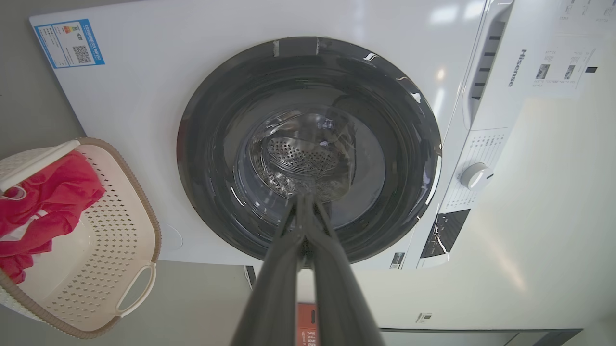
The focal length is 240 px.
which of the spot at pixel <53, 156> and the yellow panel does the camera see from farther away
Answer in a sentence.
I don't see any yellow panel in this image.

